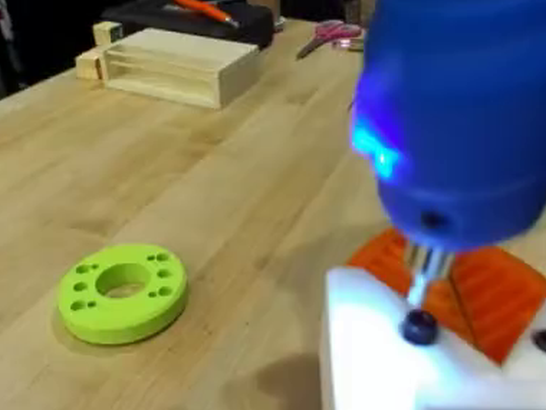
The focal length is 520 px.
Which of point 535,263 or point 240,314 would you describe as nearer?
point 240,314

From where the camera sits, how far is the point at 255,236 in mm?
455

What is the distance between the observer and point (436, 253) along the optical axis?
0.127 meters

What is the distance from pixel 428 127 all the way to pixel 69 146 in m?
0.567

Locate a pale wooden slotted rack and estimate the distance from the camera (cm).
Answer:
(170, 66), 68.8 cm

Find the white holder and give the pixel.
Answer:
(400,376)

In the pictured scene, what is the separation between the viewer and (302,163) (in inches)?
21.99

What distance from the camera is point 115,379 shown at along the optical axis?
33.8 centimetres

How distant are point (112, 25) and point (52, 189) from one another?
35.5 centimetres

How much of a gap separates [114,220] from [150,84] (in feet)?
0.966

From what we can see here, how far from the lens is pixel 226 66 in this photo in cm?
66.1

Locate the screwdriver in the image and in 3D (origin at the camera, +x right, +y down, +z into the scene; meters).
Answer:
[493, 74], at (0.033, -0.020, 0.077)

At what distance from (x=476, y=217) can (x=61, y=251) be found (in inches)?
16.00

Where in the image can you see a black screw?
[420, 328]

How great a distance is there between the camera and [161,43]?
724 millimetres

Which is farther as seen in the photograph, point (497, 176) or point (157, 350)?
point (157, 350)

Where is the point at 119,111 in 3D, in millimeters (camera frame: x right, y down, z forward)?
(-191, -118, 667)

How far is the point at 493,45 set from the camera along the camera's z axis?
7.6 cm

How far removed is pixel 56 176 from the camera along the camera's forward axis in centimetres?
53.9

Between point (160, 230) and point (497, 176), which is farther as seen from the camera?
point (160, 230)

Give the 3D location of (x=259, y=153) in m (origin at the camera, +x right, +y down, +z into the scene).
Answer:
(-0.014, -0.057, 0.577)
